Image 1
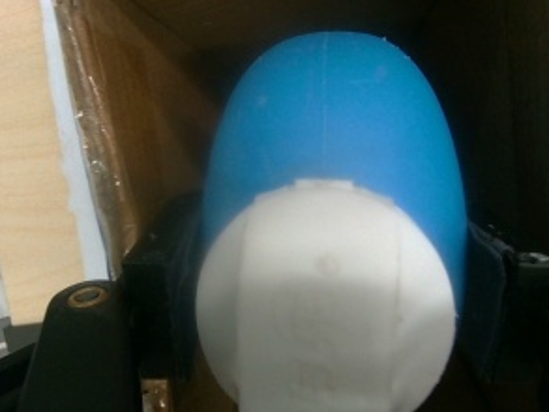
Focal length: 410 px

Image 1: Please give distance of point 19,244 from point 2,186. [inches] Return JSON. {"estimate_in": 1.7}
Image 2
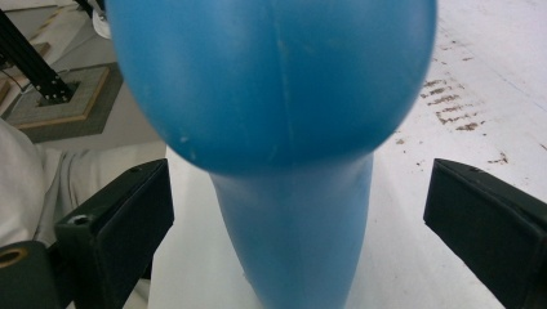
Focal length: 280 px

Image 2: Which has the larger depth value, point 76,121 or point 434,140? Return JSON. {"estimate": "point 76,121"}
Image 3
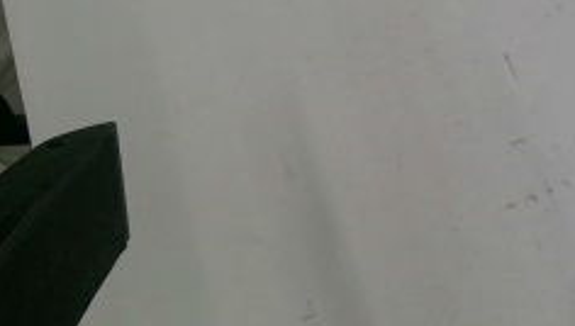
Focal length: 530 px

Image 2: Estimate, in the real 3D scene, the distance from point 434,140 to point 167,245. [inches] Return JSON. {"estimate_in": 8.1}
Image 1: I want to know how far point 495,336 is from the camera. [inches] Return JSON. {"estimate_in": 3.0}
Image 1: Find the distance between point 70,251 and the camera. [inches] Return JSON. {"estimate_in": 11.5}
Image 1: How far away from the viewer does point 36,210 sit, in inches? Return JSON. {"estimate_in": 11.6}
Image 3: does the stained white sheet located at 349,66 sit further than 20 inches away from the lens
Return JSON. {"estimate": false}
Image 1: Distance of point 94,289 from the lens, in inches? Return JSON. {"estimate_in": 2.9}
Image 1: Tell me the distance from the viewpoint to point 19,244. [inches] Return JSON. {"estimate_in": 11.9}
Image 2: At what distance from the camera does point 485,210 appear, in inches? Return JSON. {"estimate_in": 2.8}
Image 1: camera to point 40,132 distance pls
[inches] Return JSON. {"estimate_in": 11.2}
